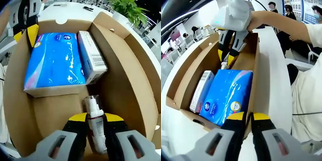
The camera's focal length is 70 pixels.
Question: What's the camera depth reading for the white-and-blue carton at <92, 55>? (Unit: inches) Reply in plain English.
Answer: Roughly 4.7 inches.

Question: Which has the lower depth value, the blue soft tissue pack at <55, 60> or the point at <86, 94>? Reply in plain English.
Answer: Should be the blue soft tissue pack at <55, 60>.

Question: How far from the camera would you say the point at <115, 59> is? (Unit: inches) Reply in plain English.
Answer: Roughly 3.9 inches.

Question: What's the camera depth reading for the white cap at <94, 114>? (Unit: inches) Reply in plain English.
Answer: Roughly 4.1 inches.

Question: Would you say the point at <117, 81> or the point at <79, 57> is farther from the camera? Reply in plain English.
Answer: I think the point at <79, 57>.

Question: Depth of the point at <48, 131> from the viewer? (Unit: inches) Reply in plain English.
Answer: The camera is 4.3 inches from the point at <48, 131>.

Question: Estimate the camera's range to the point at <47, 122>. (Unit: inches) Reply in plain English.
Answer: I'd estimate 4.6 inches.

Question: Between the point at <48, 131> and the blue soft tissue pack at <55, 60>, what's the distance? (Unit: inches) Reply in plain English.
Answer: About 5.1 inches.

